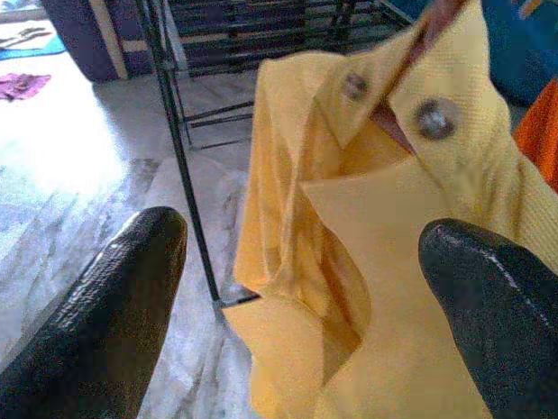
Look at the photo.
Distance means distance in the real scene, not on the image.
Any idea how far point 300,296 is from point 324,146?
about 11.3 cm

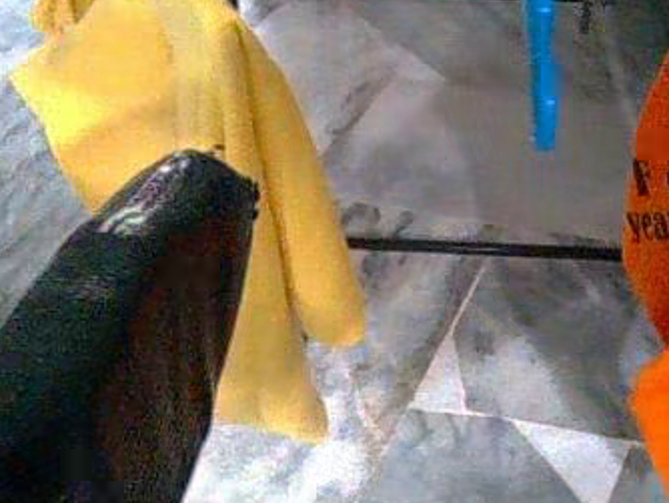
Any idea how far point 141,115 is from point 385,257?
about 74.2 cm

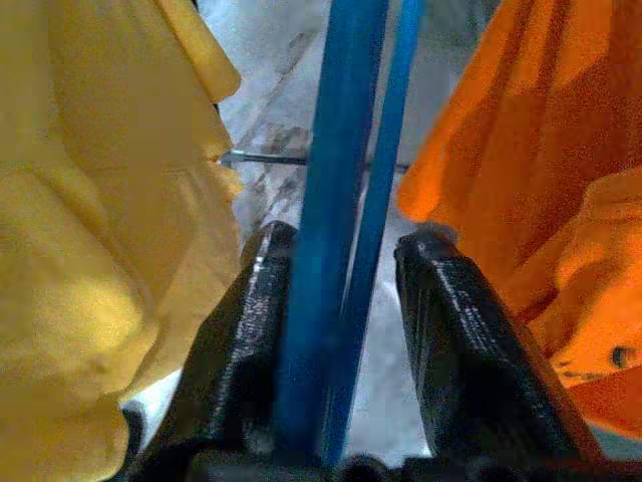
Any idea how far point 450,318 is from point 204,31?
about 43.3 cm

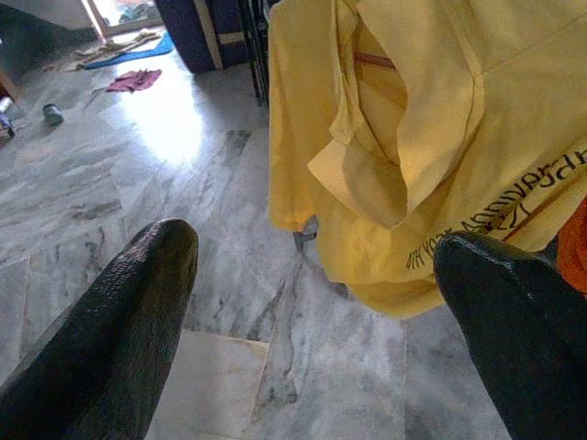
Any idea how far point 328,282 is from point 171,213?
about 58.2 cm

